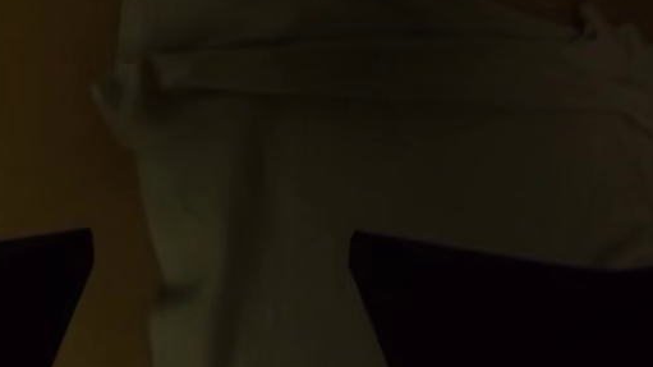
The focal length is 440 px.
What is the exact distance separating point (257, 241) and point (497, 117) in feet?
0.67

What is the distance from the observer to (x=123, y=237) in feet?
0.65

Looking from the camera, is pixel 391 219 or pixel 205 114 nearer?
pixel 205 114

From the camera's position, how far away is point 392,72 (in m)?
0.28

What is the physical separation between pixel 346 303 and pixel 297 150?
0.294 feet

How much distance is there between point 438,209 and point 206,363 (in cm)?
16.5

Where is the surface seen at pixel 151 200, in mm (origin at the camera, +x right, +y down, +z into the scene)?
(-85, 9, 206)

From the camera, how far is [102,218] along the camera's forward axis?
7.69 inches

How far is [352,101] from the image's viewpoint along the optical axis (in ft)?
0.86

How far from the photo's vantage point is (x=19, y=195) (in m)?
0.18

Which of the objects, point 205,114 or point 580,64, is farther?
point 580,64

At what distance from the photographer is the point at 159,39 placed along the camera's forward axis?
0.22 m

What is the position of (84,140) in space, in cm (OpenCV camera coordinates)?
(-12.0, -2.0, 19.7)

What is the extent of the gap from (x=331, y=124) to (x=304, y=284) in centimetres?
9.1

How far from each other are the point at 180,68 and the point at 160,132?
3.8cm

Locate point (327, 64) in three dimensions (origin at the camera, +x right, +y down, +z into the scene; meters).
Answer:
(0.002, -0.070, 0.257)

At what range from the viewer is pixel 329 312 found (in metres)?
0.23

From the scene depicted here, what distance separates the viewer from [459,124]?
0.30 meters

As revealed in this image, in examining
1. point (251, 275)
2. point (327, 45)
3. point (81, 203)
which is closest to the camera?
point (81, 203)

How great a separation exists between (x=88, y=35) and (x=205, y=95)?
0.244 feet

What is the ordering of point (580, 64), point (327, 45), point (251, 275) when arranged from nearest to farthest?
point (251, 275)
point (327, 45)
point (580, 64)

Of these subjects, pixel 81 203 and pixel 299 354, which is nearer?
pixel 81 203

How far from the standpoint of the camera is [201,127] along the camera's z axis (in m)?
0.22
